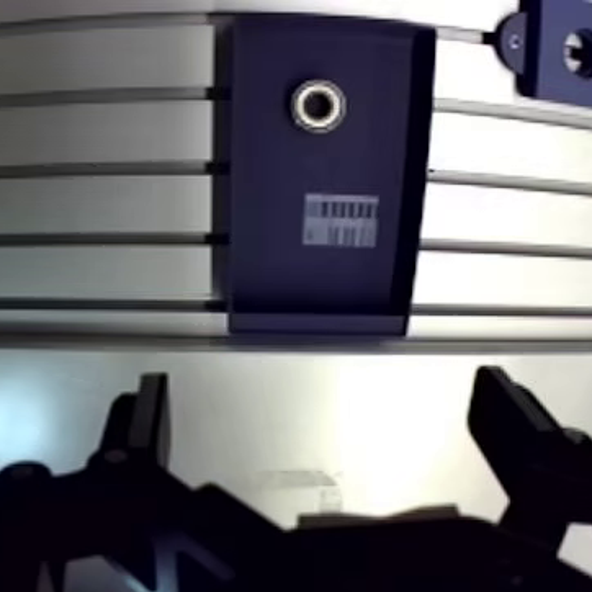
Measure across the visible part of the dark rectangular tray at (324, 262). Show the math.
Actual size: about 14.0 cm
Edge pixels: (215, 172), (425, 180)
Size in pixels = sqrt((425 - 215)^2 + (180 - 172)^2) = 210 px
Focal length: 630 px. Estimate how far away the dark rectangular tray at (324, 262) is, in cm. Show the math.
Distance from the camera = focal length * actual size / size in pixels = 630 * 14.0 / 210 = 42.0 cm
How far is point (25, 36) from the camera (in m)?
0.374
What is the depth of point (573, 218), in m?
0.412
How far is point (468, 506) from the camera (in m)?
0.514
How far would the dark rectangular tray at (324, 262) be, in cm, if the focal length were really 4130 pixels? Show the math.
Distance from the camera = focal length * actual size / size in pixels = 4130 * 14.0 / 210 = 275.3 cm
